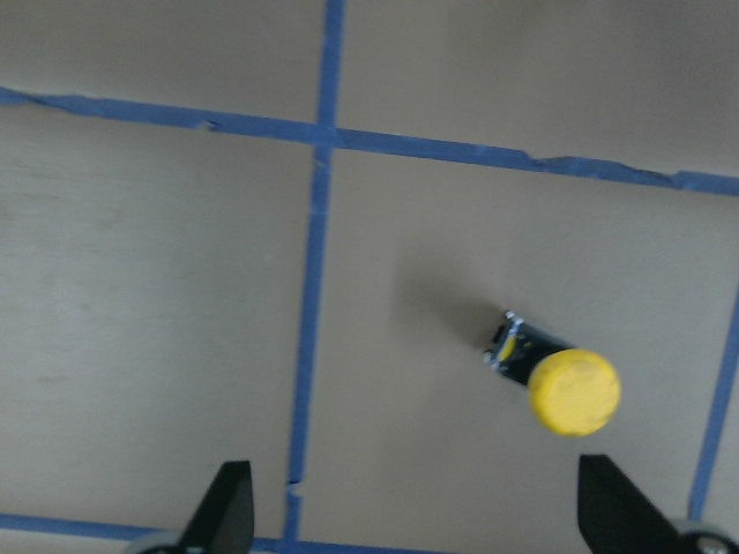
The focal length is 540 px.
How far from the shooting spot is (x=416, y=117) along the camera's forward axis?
10.81 inches

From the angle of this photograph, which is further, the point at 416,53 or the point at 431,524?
the point at 431,524

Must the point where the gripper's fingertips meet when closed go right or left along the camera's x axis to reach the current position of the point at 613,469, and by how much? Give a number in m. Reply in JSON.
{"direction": "right", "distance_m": 0.048}

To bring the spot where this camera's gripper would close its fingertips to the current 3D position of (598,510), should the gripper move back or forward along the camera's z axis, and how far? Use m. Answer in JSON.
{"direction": "back", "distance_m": 0.028}

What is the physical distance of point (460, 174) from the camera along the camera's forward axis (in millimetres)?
281

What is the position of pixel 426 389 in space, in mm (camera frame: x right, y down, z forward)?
(31, 64, 303)

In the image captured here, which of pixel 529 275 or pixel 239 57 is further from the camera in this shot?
pixel 529 275

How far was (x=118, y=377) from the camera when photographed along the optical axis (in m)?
0.299

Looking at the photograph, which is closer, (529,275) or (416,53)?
(416,53)

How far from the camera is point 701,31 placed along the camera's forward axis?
270 millimetres

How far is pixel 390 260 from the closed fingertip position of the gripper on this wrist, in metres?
0.145

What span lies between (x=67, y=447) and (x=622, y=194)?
339 millimetres

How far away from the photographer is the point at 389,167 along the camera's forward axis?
279mm

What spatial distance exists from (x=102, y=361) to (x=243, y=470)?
196 millimetres

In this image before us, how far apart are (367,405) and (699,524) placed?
216mm

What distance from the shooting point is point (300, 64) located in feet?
0.881

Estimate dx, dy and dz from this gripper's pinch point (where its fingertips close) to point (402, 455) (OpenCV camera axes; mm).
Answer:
(6, 46, 151)

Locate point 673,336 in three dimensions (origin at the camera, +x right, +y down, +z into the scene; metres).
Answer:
(0.169, 0.033, 0.300)

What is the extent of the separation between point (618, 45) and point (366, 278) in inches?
6.87

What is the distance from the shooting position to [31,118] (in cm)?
27.1

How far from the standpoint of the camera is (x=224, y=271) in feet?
0.946

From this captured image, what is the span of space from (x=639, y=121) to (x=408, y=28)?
128 millimetres

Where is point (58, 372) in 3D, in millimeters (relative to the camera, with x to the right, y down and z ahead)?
(-174, 53, 297)

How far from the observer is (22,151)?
274 mm

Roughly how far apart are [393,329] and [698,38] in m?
0.216
